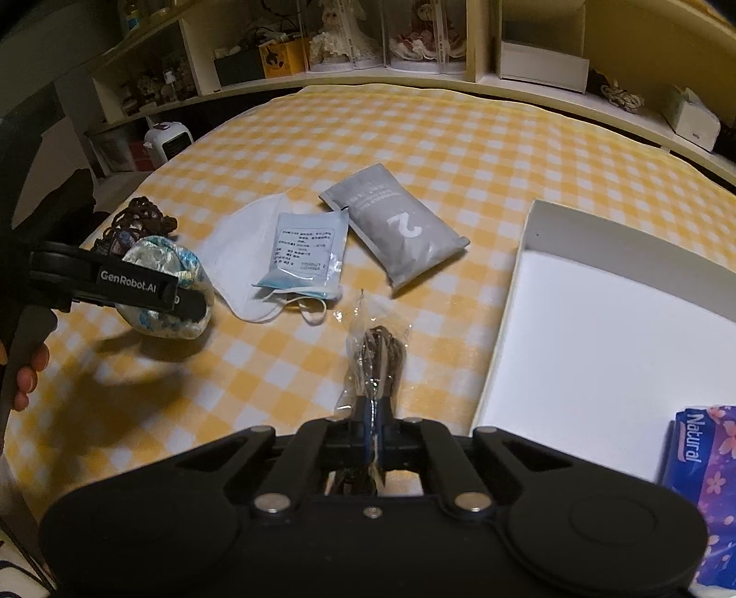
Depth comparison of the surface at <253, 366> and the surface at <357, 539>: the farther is the surface at <253, 366>.
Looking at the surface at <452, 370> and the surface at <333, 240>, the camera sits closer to the surface at <452, 370>.
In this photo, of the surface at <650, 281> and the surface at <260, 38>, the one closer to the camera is the surface at <650, 281>.
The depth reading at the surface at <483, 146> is 368mm.
